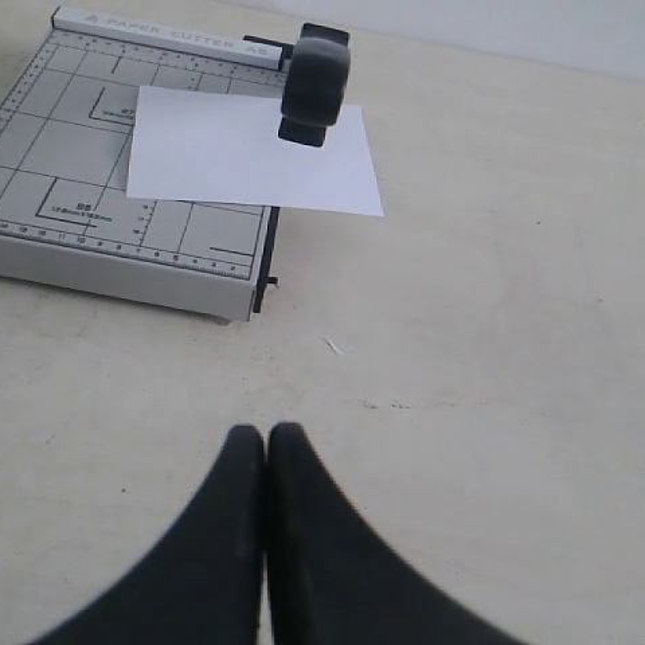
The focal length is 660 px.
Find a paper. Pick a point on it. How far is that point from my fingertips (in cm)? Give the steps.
Where the fingertips would meet: at (266, 468), depth ≈ 12.0 cm
Paper: at (204, 147), depth ≈ 40.9 cm
Ahead = object depth − fingertip depth = 40.9 − 12.0 = 28.9 cm
Right of the fingertips ≈ -3.9 cm
Down from the fingertips ≈ -12.2 cm
Distance = √(ahead² + right² + down²) = √(28.9² + (-3.9)² + (-12.2)²) = 31.6 cm
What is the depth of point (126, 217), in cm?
36.2
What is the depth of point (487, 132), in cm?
52.7
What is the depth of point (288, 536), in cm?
8.2
